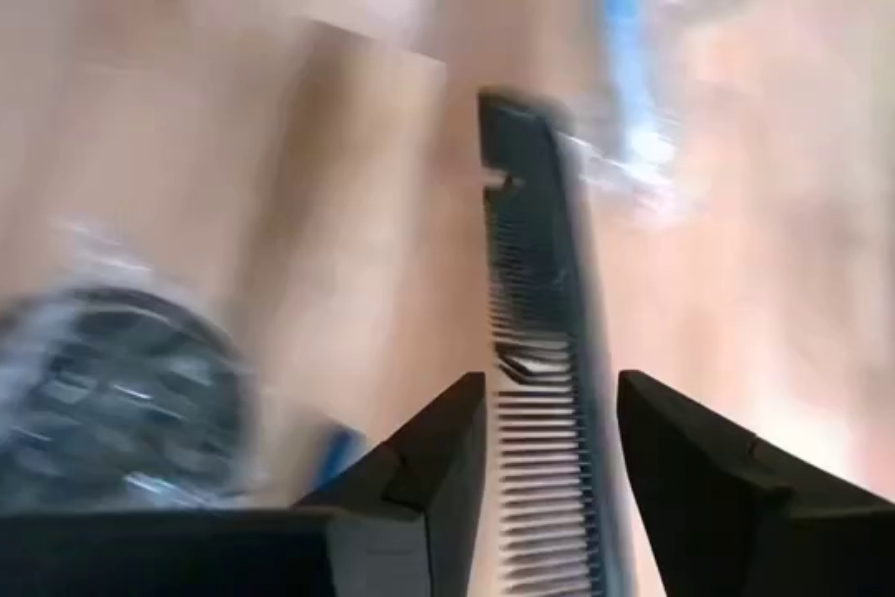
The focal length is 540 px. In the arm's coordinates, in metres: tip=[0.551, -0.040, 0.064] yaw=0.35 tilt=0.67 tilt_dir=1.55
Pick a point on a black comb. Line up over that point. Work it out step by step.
Black comb: at (534, 332)
Spot straight below the gripper: (491, 405)
Error right in the image ≈ 0.014 m
Error up in the image ≈ 0.023 m
Image right, in the arm's axes = (cos(yaw), sin(yaw)) = (cos(0.35), sin(0.35)) = (0.939, 0.343)
Image up, in the arm's axes = (-sin(yaw), cos(yaw)) = (-0.343, 0.939)
Move = error right × image right + error up × image up = 0.014 × (0.939, 0.343) + 0.023 × (-0.343, 0.939) = (0.005, 0.026) m
New position = tip + move = (0.551, -0.040) + (0.005, 0.026) = (0.556, -0.014) m
Distance to move = √(0.005² + 0.026²) = 0.026 m
Lined up before moving (within 0.02 m)? 0.026 ≥ 0.02, so no
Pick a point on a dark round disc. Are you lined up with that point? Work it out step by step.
Dark round disc: at (126, 407)
Spot straight below the gripper: (491, 405)
Error right in the image ≈ -0.094 m
Error up in the image ≈ -0.003 m
Image right, in the arm's axes = (cos(yaw), sin(yaw)) = (cos(0.35), sin(0.35)) = (0.939, 0.343)
Image up, in the arm's axes = (-sin(yaw), cos(yaw)) = (-0.343, 0.939)
Move = error right × image right + error up × image up = -0.094 × (0.939, 0.343) + (-0.003) × (-0.343, 0.939) = (-0.087, -0.035) m
New position = tip + move = (0.551, -0.040) + (-0.087, -0.035) = (0.464, -0.075) m
Distance to move = √((-0.087)² + (-0.035)²) = 0.094 m
Lined up (within 0.02 m)? 0.094 ≥ 0.02, so no
